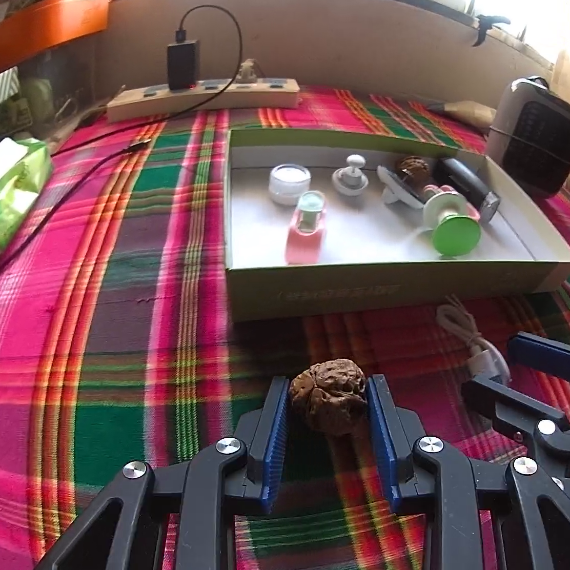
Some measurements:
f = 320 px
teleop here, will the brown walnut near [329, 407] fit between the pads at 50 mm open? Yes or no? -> Yes
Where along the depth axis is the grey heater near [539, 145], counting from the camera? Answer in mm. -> 255 mm
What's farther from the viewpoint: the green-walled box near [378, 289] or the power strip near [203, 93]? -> The power strip
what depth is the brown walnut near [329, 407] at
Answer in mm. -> 98 mm
